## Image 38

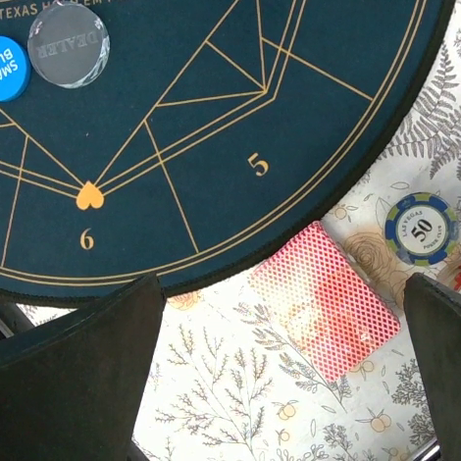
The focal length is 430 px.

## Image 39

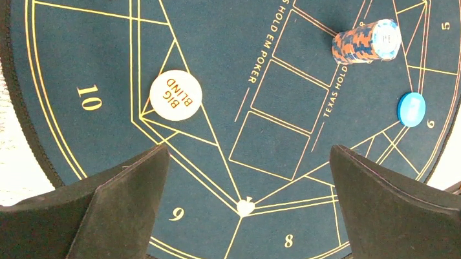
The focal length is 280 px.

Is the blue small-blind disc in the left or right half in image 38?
left
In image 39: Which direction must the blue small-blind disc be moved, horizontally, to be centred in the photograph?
left
